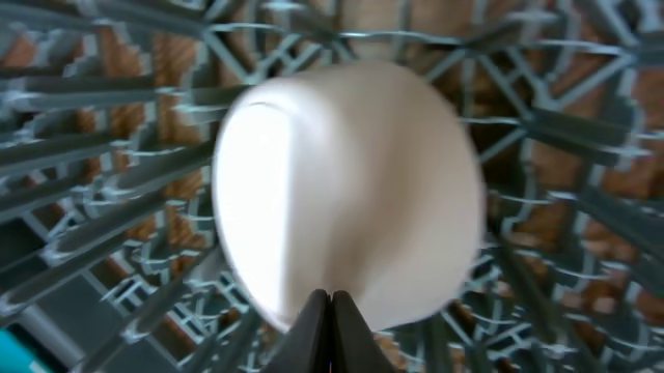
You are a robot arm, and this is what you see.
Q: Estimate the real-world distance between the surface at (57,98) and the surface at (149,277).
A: ~15.8 cm
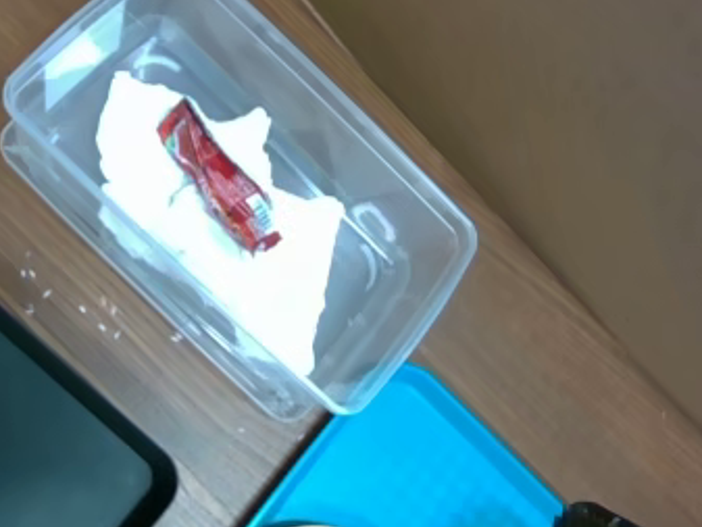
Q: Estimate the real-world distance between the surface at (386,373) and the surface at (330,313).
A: ~11.7 cm
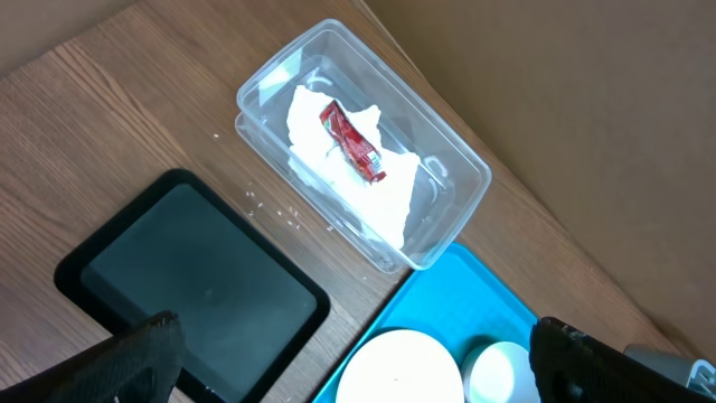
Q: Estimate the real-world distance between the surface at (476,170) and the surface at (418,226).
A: ~12.3 cm
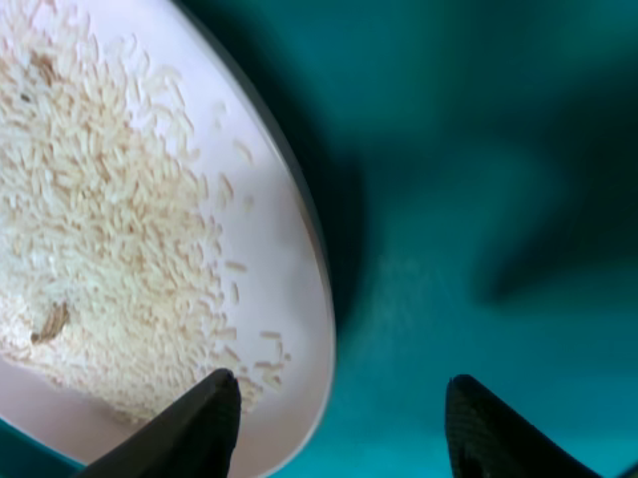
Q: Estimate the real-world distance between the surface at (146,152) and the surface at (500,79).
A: ~8.4 cm
